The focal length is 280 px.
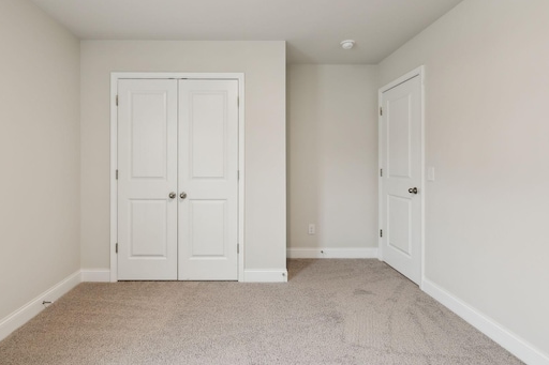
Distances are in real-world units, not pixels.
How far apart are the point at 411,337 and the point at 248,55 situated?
2698 mm

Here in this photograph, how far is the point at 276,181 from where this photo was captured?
2858 millimetres

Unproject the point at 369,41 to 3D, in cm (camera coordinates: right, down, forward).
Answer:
(96, -145, 287)

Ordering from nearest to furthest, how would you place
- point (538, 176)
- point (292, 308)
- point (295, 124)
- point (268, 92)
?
point (538, 176), point (292, 308), point (268, 92), point (295, 124)

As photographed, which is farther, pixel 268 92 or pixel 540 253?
pixel 268 92

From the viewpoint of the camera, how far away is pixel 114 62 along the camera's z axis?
2.62 m

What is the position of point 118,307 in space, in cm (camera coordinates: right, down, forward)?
(-128, 102, 225)

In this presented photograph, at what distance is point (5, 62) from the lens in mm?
1745

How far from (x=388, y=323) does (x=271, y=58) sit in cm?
251

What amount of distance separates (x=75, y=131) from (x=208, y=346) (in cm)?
228

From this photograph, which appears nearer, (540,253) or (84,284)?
(540,253)

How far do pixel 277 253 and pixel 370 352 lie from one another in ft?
4.02

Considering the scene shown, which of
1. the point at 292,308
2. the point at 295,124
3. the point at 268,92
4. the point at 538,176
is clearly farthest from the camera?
the point at 295,124

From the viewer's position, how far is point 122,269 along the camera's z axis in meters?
2.76

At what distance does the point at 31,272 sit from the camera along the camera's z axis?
6.76 feet

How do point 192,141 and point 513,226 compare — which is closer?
point 513,226

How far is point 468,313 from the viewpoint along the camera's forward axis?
7.40 ft

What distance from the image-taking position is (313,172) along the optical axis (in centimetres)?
363

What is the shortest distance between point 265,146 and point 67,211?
1.97 m

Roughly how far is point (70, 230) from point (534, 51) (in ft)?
12.3

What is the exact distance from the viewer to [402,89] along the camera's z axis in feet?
10.0

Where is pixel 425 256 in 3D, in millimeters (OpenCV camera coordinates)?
(1369, 669, 2749)

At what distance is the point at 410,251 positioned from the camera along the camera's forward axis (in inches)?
118
